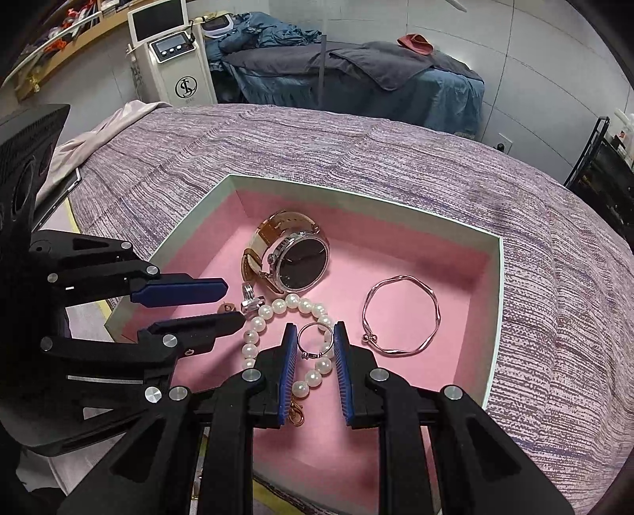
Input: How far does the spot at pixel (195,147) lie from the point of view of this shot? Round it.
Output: 12 inches
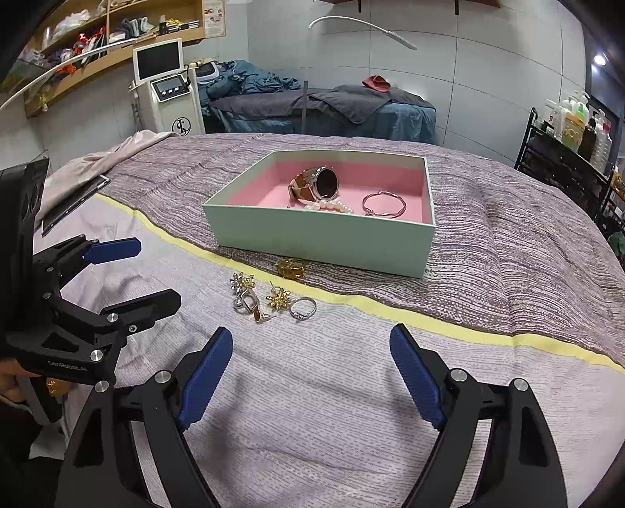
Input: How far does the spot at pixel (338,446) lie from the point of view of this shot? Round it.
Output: 4 inches
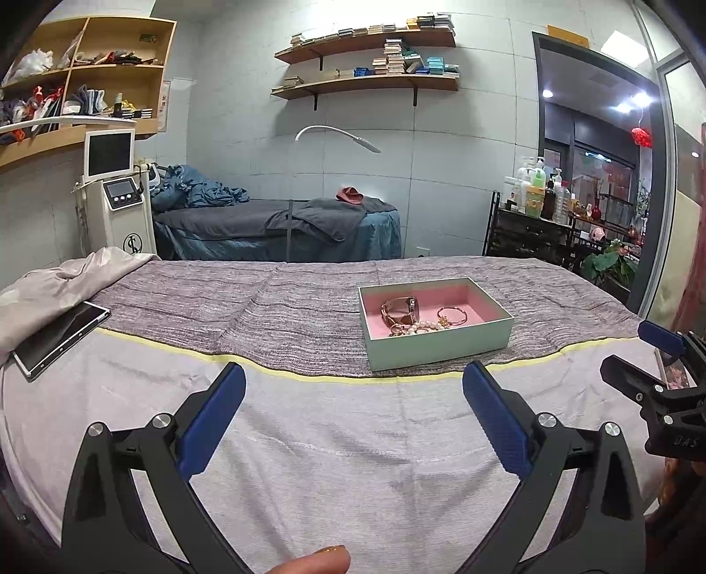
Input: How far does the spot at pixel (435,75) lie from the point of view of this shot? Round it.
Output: 41 inches
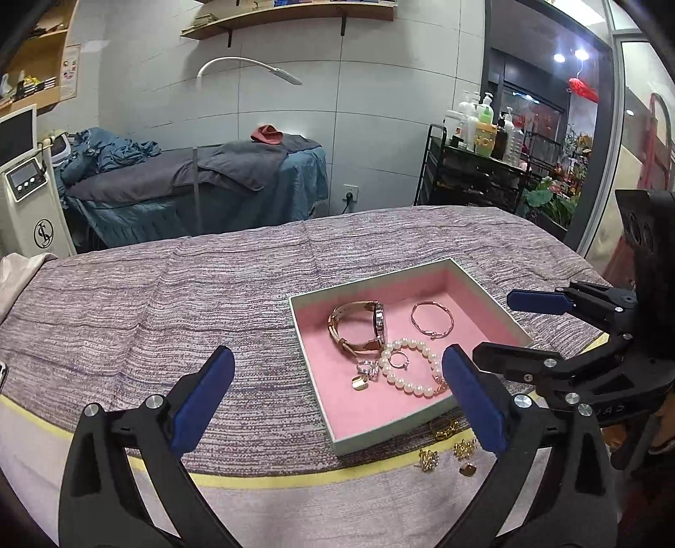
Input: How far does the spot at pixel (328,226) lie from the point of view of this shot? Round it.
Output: 18 inches
